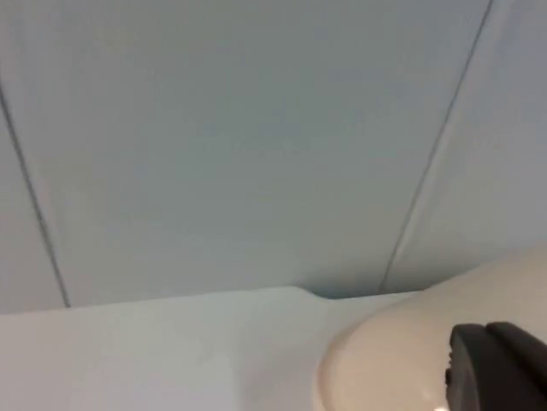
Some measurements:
Query: dist pixel column 193, row 72 to pixel column 395, row 288?
1. 44.7 centimeters
2. 23.9 centimeters
Result: 1
Query: dist pixel column 378, row 152 to pixel column 134, row 177?
1. 7.0 centimeters
2. 13.1 centimeters
3. 24.3 centimeters
Result: 3
Query: dist pixel column 454, row 318 to pixel column 424, row 337?
1. 10.8 centimeters
2. 2.4 centimeters
3. 5.1 centimeters
Result: 2
Query: Is pixel column 109, row 307 less than 29 centimeters away from where the picture was taken?
1. No
2. Yes
Result: 1
Query: Is it the case that pixel column 134, row 177 lies farther from the camera than pixel column 454, row 318?
1. Yes
2. No
Result: 1
Query: Which is further into the scene, pixel column 395, row 288 or pixel column 193, row 72?
1. pixel column 395, row 288
2. pixel column 193, row 72
Result: 1
Query: does pixel column 424, row 337 sit further than 72 centimeters away from the lens
1. Yes
2. No
Result: 2
Query: What depth does the camera see pixel column 378, row 152 at?
1. 54.1 centimeters
2. 27.3 centimeters
Result: 1
